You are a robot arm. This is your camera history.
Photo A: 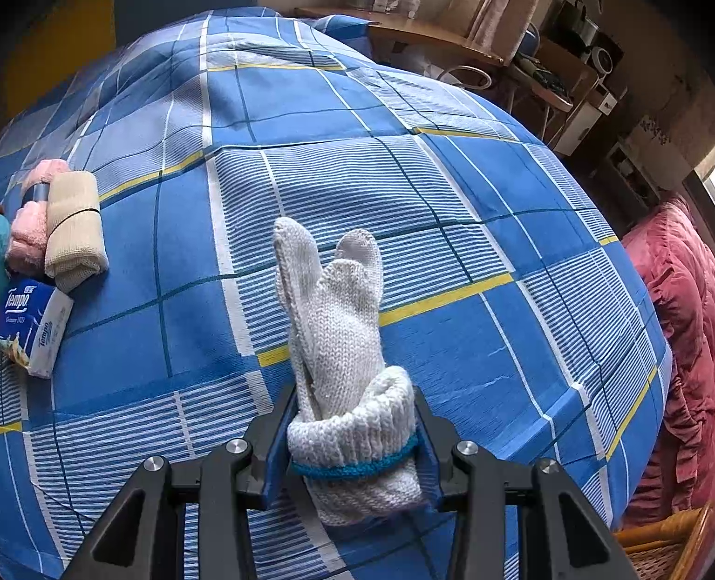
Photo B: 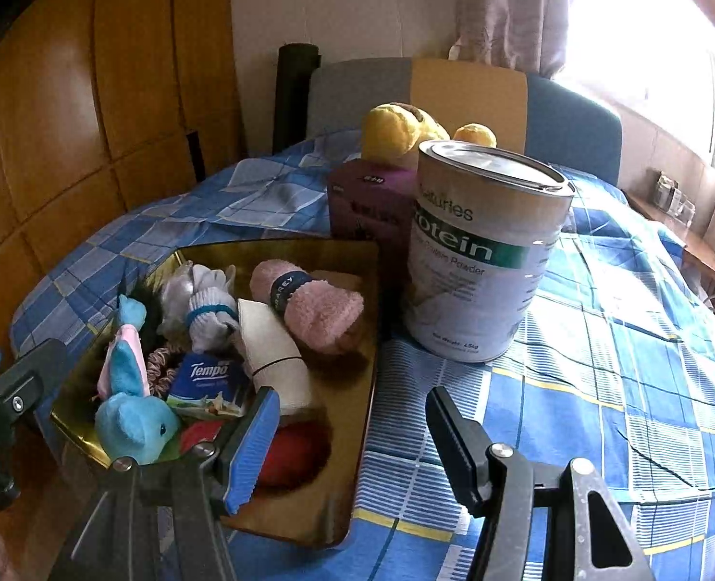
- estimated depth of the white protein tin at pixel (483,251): 0.181 meters
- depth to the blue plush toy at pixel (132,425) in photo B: 0.134 meters
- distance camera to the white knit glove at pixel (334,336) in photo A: 0.100 meters
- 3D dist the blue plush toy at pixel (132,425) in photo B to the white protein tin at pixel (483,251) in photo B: 0.258 meters
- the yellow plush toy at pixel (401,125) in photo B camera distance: 0.243 meters
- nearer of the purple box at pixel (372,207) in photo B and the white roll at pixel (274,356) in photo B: the white roll
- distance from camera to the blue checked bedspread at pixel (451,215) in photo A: 0.186 meters
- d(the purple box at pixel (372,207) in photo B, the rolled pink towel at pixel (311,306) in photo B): 0.121 meters
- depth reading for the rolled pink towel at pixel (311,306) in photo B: 0.223 meters
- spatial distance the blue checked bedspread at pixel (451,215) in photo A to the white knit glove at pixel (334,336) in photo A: 0.132 meters
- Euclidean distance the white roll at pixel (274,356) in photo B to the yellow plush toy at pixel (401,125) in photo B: 0.228 meters
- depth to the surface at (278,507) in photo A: 0.090 meters
